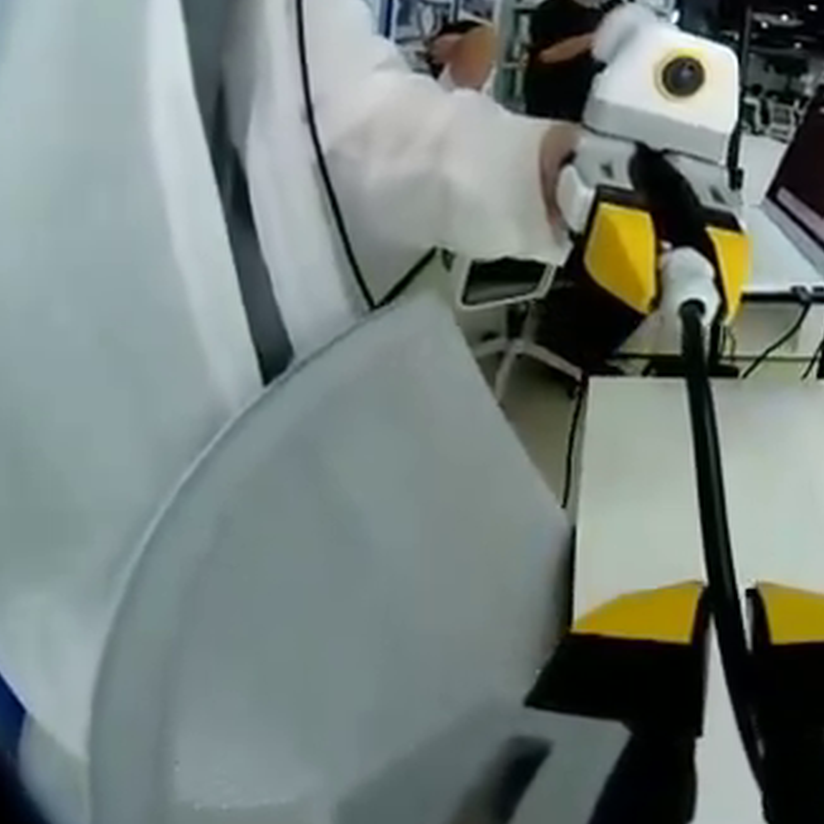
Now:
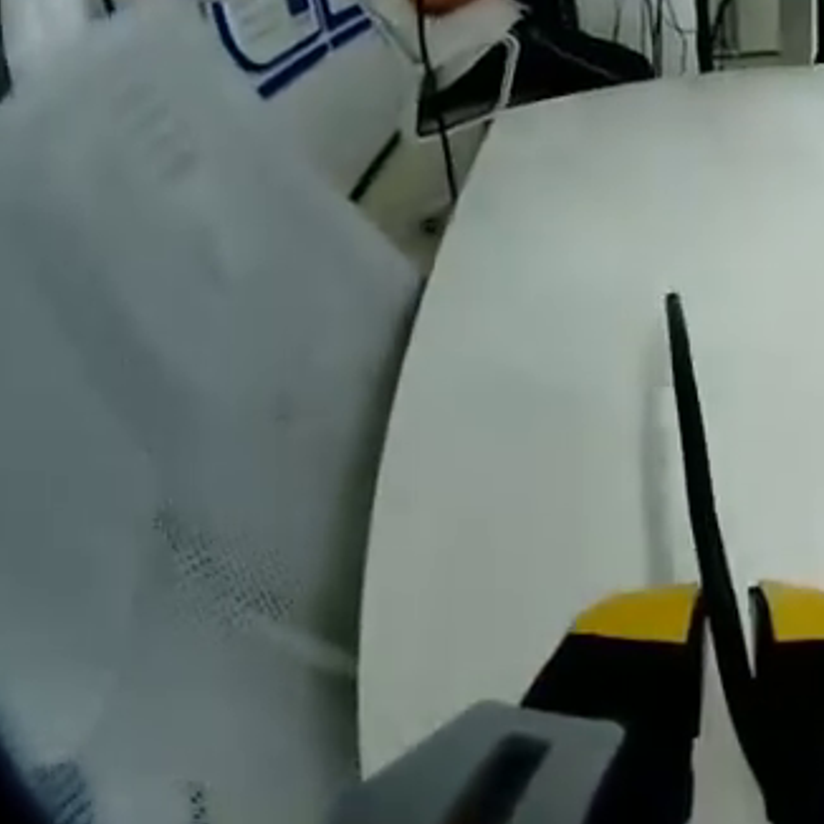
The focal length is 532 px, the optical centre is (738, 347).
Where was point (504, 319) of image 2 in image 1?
[639, 563]
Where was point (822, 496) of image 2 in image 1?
hidden
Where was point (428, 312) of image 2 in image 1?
[585, 546]
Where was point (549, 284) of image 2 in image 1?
[664, 545]
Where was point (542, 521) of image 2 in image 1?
hidden
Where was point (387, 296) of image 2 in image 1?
[556, 530]
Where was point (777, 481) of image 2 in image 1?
hidden
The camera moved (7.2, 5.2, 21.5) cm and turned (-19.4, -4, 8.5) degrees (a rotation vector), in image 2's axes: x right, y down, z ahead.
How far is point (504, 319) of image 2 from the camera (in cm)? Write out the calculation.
Match in image 1: (639, 563)
Lens distortion: too large to triangulate
Depth ≈ 22.5 cm
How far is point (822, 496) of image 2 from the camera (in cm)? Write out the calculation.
Match in image 1: hidden, so can't triangulate
Depth ≈ 16.3 cm
